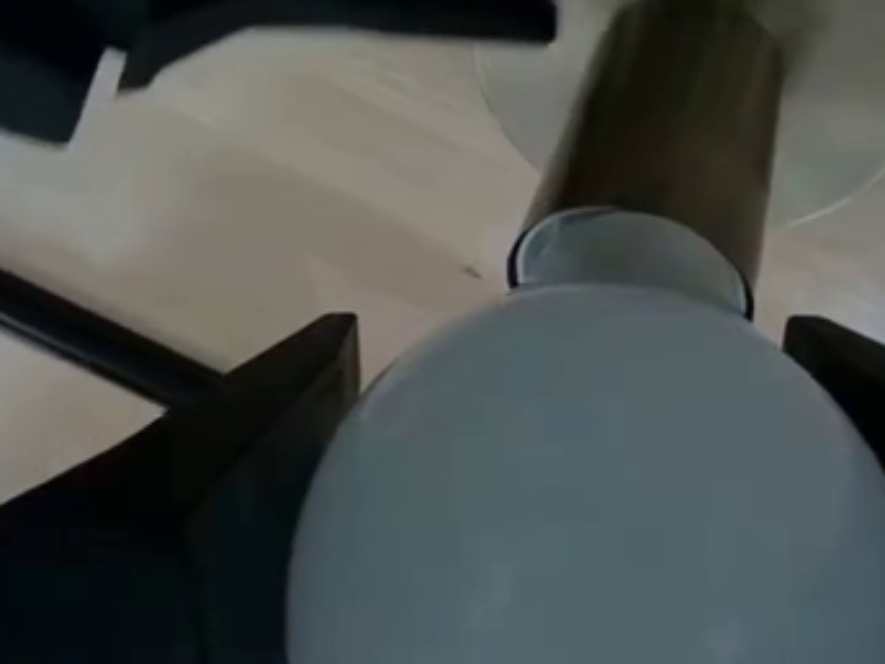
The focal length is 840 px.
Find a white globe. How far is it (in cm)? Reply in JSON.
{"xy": [600, 503], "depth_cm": 6.3}
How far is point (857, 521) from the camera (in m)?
0.07
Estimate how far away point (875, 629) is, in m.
0.07
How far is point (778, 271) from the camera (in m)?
0.24
